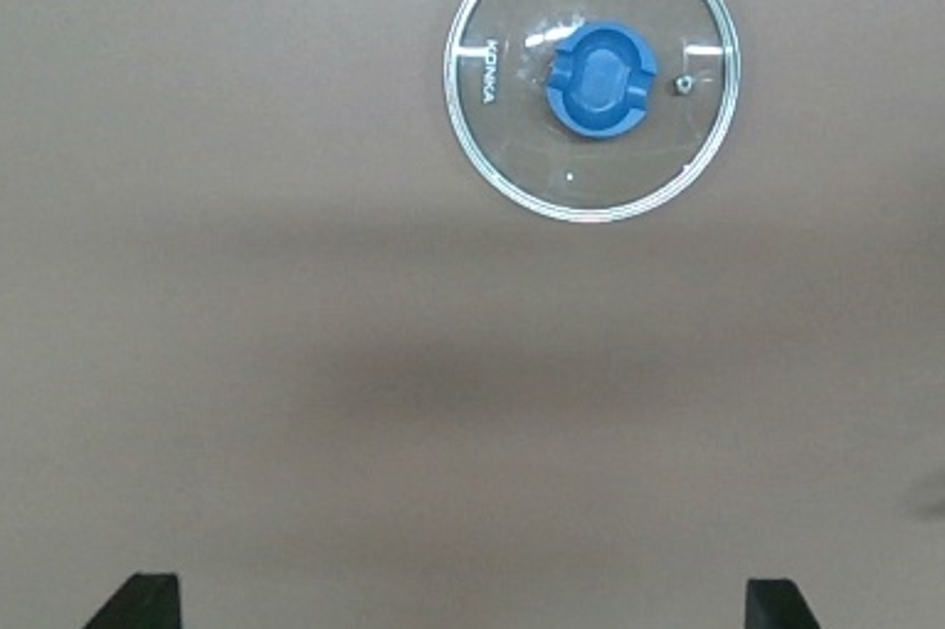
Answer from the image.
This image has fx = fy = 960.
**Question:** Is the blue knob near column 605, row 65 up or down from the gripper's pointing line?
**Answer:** up

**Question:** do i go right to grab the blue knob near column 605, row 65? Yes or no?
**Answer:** yes

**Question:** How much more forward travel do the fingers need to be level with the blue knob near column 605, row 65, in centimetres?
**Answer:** approximately 36.2 centimetres

